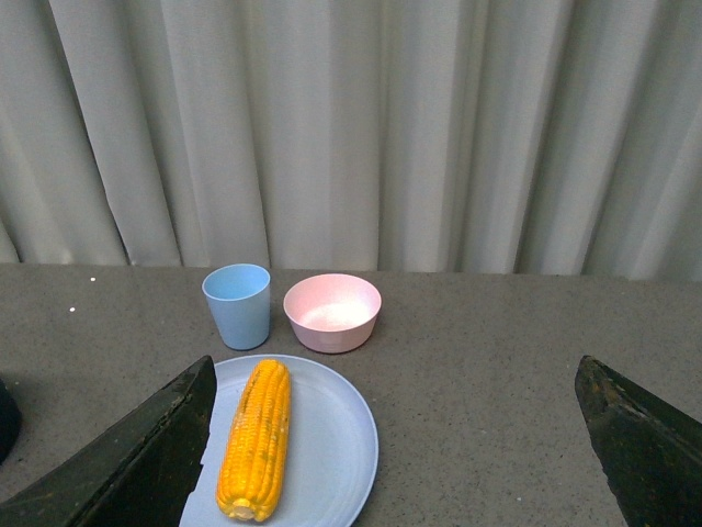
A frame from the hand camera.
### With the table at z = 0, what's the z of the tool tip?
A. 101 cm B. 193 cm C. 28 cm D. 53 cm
C.

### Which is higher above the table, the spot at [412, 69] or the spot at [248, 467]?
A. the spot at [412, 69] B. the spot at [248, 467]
A.

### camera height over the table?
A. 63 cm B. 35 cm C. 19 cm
B.

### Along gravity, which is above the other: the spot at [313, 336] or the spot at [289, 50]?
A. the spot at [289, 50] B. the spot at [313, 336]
A.

